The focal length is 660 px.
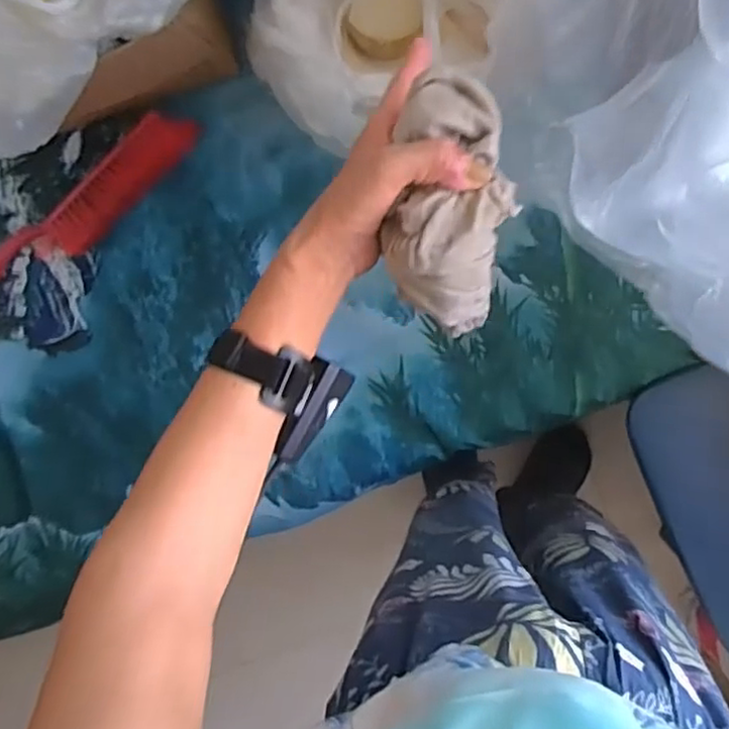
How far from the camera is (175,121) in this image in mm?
971

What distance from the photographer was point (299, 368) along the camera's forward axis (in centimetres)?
39.0

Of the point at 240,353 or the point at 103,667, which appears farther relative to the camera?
the point at 240,353

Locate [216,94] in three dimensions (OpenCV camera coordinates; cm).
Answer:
(-21.7, -40.2, 96.1)

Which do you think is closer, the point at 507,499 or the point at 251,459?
the point at 251,459

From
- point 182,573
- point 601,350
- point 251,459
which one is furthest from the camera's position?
point 601,350

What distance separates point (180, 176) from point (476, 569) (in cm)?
70.6

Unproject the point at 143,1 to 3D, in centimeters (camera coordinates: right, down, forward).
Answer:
(-23.8, -39.6, 70.0)

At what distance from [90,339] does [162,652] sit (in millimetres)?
809

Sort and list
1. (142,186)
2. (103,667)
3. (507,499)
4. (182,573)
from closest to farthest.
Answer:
(103,667) → (182,573) → (142,186) → (507,499)

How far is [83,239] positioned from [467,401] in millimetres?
620

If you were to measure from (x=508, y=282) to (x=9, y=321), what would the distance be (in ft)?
2.490

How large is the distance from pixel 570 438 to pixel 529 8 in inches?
36.98

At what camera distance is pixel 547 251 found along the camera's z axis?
0.884 m

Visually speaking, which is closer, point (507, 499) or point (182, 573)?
point (182, 573)

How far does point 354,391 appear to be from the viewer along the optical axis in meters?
0.956

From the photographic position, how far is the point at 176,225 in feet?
3.235

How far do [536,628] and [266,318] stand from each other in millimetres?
271

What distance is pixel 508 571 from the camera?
562mm

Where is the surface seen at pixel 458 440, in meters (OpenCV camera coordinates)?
(0.135, 0.104, 0.930)

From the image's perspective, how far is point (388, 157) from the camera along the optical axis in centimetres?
37.2

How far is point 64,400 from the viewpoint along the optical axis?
3.374 ft

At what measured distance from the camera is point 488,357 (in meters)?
0.939
